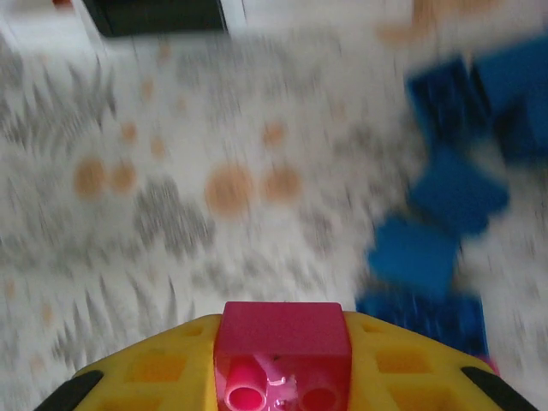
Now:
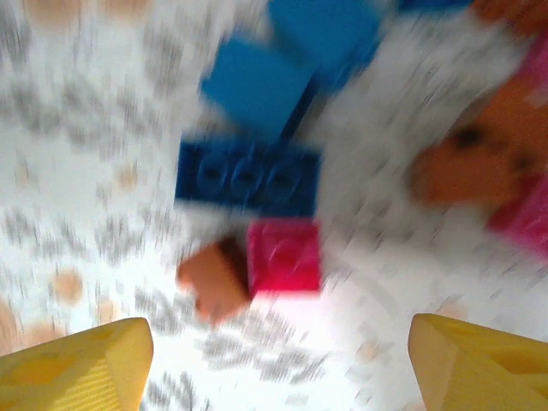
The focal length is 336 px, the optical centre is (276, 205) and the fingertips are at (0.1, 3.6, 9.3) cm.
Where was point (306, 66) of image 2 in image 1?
[450, 232]
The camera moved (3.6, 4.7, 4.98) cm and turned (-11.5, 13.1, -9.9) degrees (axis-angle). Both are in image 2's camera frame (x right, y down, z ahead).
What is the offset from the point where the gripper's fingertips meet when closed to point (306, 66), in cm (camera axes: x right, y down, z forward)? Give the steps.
Same point in image 1: (450, 232)
Lens distortion: small
Without the rotation = (450, 232) rotated by (11.5, -13.1, 9.9) degrees = (360, 186)
Shift in y = 186 - 66 = 120 px
Pixels from centre = 186 - 205 = -19 px
Depth = (focal length × move down - pixels from centre × move ahead) / shift = (336 × 4.7 - (-19) × 4.98) / 120 = (1579.2 - (-94.62)) / 120 = 1673.82 / 120 = 13.9 cm
Right of the camera = (x - centre x) × depth / focal length = (306 - 276) × 13.9 / 336 = 1.2 cm
Down from the camera = (y - centre y) × depth / focal length = (66 - 205) × 13.9 / 336 = -5.8 cm
Offset = (right, down, depth) - fingertips = (1.2, -5.8, 13.9) - (0.1, 3.6, 9.3) = (1.1, -9.4, 4.6) cm
Would closing now pinch that exact spot? no
